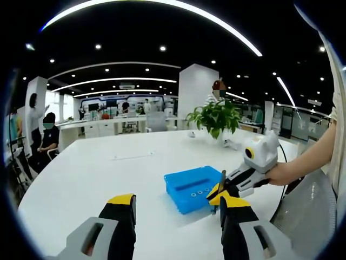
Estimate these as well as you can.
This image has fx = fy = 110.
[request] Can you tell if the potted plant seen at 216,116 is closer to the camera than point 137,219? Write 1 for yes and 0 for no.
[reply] 0
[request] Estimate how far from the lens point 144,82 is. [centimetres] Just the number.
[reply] 461.9
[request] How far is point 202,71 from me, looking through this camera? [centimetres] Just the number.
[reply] 289.2
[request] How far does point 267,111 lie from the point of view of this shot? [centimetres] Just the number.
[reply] 452.6
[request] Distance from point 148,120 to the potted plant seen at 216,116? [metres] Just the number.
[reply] 1.745
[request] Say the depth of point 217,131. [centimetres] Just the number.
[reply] 70.8
